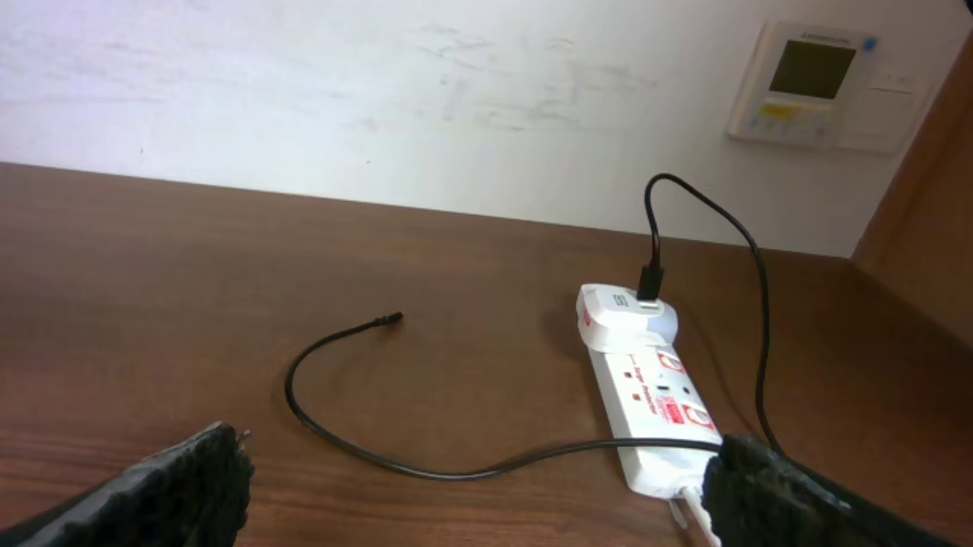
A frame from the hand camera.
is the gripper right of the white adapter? no
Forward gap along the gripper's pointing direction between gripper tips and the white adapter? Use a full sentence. To be level with the white adapter, the gripper must still advance 23.9 centimeters.
